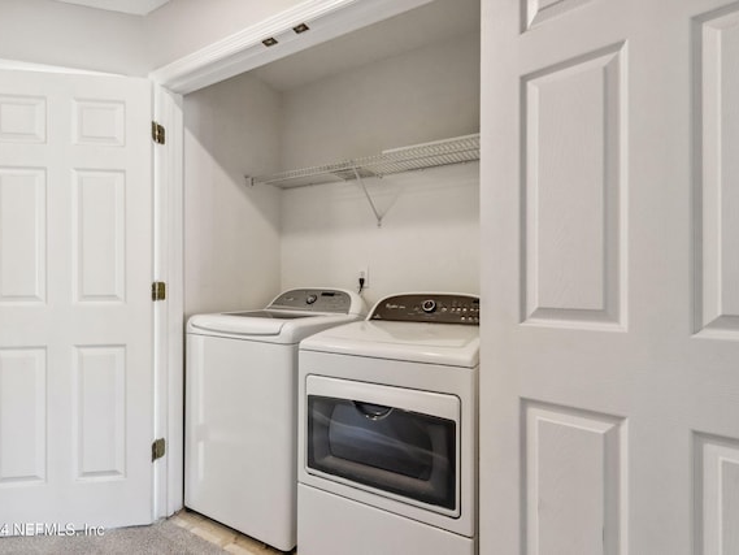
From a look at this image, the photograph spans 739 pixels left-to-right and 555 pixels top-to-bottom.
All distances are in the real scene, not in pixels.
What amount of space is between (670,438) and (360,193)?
1941mm

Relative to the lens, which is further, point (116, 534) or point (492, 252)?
point (116, 534)

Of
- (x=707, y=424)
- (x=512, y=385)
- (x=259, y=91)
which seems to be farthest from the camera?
(x=259, y=91)

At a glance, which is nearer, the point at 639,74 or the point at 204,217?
the point at 639,74

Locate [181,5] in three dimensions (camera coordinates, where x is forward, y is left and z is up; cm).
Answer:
(191, 88, 127)

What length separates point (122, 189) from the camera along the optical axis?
6.28ft

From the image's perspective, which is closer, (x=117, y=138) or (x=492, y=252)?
(x=492, y=252)

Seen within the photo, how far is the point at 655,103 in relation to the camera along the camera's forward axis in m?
0.82

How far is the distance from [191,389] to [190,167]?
1.12m

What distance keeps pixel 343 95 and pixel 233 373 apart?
1753mm

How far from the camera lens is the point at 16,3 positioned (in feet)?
6.23

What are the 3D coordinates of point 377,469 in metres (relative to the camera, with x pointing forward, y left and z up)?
(1.41, -0.03, -0.67)

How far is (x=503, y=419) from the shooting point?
103 centimetres

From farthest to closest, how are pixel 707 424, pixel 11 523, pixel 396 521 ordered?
pixel 11 523, pixel 396 521, pixel 707 424

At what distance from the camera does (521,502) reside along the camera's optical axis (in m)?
1.01

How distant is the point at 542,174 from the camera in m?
0.97

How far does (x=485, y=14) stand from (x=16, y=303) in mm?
2187

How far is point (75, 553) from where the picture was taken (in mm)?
1714

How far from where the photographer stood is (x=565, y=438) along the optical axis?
0.94 meters

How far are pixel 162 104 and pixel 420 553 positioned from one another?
7.17 ft

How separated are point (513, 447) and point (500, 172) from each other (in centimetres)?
70

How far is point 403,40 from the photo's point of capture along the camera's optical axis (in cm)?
217

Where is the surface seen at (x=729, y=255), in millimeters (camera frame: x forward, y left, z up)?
(755, -682, 42)
